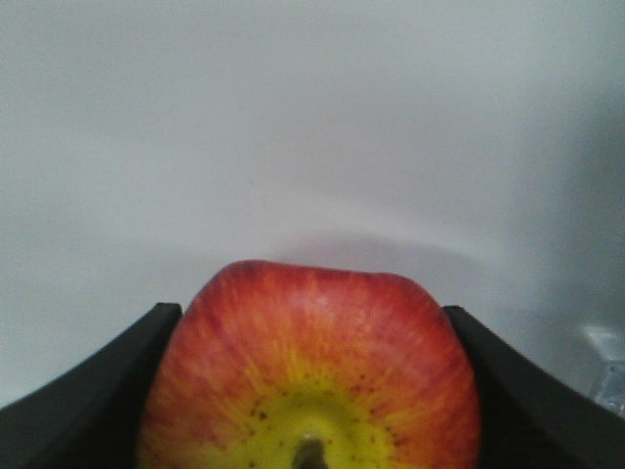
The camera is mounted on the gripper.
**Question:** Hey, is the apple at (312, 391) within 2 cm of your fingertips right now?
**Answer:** No

